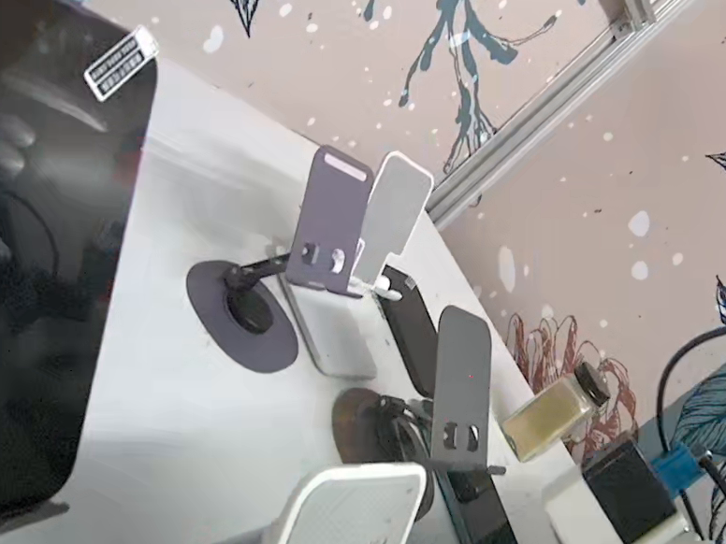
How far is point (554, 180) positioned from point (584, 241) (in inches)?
4.04

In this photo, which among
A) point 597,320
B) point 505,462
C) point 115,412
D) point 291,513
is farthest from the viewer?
point 597,320

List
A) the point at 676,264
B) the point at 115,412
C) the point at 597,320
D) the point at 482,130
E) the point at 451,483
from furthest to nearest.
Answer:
the point at 482,130, the point at 597,320, the point at 676,264, the point at 451,483, the point at 115,412

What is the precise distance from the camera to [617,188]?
0.84m

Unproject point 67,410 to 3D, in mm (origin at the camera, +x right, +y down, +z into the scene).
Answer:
(-92, 41, 230)

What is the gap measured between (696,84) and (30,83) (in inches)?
32.79

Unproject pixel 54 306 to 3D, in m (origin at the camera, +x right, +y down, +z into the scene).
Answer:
(-0.092, 0.009, 0.218)

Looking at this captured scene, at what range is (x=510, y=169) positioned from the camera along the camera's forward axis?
94.9cm

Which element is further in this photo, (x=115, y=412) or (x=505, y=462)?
(x=505, y=462)

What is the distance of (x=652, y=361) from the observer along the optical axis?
0.77 meters

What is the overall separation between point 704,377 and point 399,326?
0.42 m

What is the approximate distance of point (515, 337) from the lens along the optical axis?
0.90 m

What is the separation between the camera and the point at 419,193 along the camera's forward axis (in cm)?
49.1

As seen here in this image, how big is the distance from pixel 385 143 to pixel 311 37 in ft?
0.68

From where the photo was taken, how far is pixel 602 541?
240mm

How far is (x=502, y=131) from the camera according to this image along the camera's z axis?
937mm

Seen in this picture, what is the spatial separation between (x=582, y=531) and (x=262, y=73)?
1.877 ft

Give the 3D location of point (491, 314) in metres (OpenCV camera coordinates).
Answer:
(0.198, 0.058, 0.927)

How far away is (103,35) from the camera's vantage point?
0.21 m

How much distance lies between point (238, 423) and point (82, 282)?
161 mm

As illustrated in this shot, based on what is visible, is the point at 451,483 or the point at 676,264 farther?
the point at 676,264

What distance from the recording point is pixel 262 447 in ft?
1.21

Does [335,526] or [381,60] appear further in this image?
[381,60]
